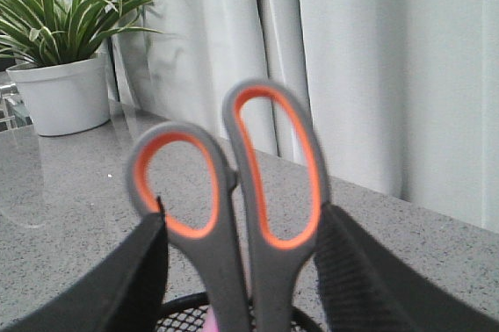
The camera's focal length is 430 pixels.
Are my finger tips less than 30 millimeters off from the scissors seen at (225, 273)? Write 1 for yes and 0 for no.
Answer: 1
